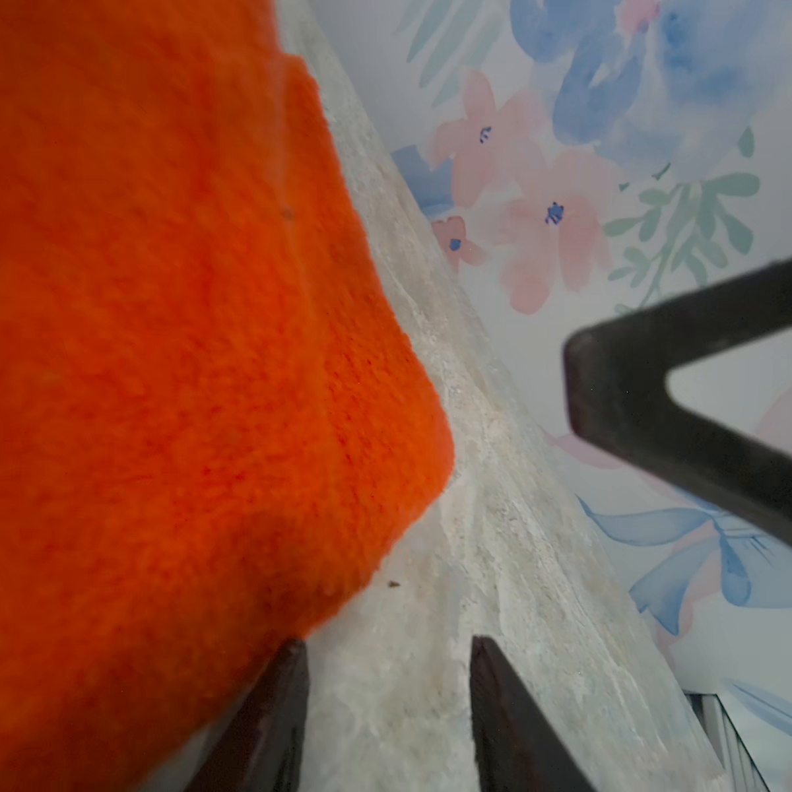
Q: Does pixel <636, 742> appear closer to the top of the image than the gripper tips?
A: No.
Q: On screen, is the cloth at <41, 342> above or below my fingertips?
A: Above.
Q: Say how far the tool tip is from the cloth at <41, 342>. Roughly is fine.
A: 8 cm.
